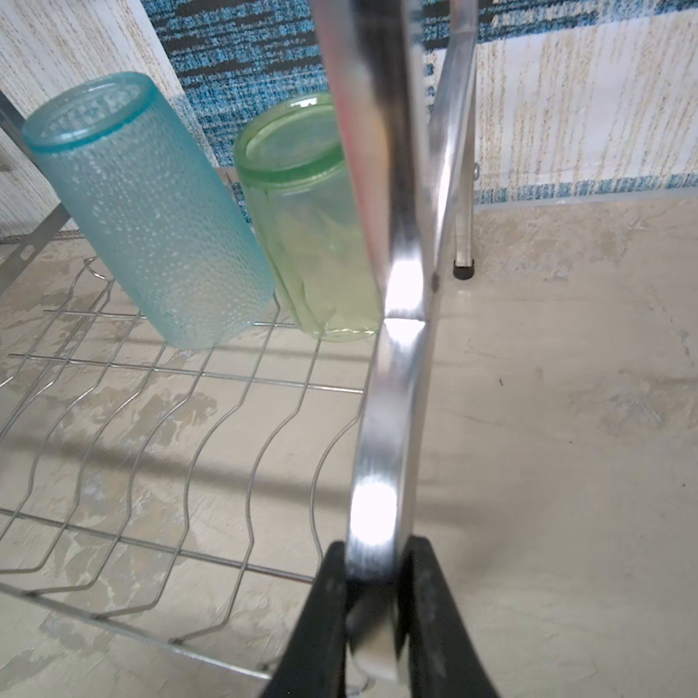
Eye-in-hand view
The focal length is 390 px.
Wider than 2 inches? I mean the teal cup at 152,211.
yes
Let me know the depth of the green cup at 309,230. No need to be exact. Spell it out.
seven inches
